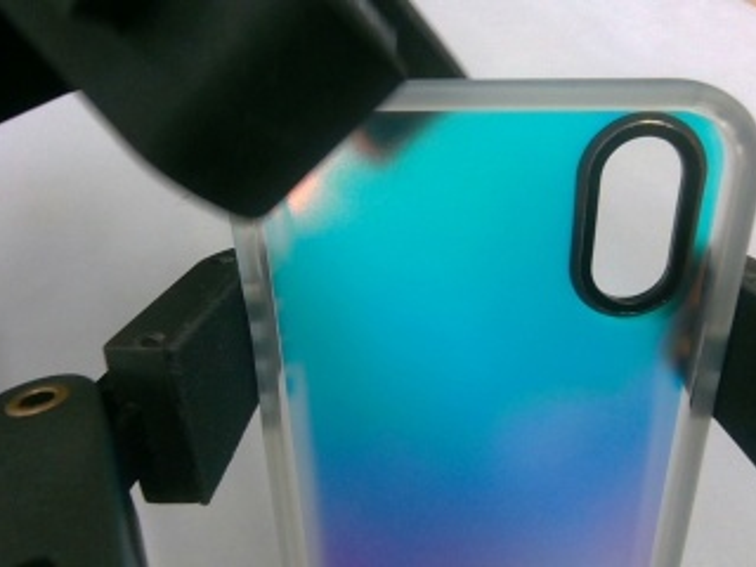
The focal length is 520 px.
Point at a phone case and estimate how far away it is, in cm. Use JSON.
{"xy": [487, 393], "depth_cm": 7.8}
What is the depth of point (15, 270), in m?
0.282
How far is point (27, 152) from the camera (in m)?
0.335
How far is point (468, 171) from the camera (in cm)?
7.2
